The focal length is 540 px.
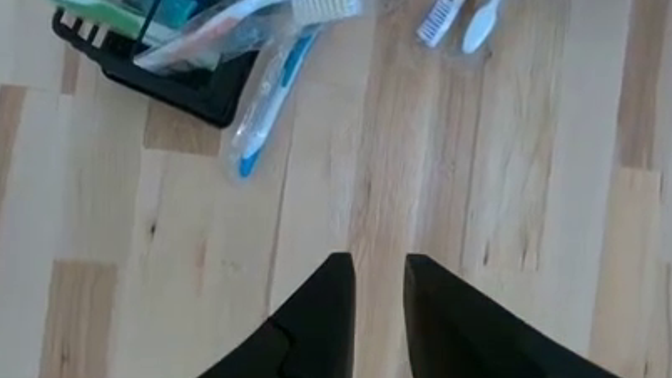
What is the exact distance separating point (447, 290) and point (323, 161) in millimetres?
263

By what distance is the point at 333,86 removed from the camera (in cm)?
34.6

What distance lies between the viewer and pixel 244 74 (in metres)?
0.320

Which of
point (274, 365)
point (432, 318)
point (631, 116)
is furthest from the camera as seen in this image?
point (631, 116)

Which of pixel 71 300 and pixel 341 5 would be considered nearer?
pixel 341 5

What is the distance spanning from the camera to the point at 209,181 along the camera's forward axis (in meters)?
0.337

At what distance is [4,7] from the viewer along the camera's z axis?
1.042ft

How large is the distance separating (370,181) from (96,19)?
0.187 metres

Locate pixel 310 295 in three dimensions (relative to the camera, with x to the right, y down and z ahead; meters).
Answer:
(-0.004, 0.016, 0.084)

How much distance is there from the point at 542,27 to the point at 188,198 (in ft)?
0.849

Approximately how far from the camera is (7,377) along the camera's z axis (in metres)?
0.323

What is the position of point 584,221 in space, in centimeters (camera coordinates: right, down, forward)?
(16.9, 2.2, 37.1)

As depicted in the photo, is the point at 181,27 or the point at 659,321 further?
the point at 659,321

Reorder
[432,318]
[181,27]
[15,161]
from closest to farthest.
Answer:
1. [432,318]
2. [181,27]
3. [15,161]

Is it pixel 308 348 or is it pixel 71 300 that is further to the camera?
pixel 71 300

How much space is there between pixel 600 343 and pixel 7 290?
1.264 feet

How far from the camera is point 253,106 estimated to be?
1.100ft

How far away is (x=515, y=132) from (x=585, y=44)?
0.259 feet

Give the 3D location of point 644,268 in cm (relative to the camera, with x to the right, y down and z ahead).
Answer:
(21.3, 5.5, 37.8)

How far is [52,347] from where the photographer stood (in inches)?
12.83

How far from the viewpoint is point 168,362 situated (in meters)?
0.336

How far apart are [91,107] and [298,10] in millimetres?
191

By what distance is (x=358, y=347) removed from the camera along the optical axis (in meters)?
0.352
